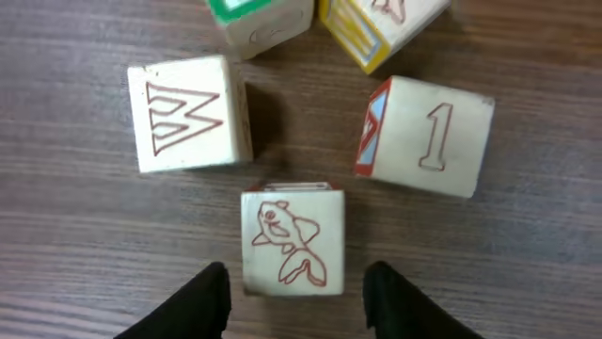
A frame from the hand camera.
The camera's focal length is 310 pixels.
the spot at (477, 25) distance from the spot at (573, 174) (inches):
2.7
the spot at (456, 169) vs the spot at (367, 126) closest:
spot at (456, 169)
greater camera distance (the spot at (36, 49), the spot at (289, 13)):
spot at (36, 49)
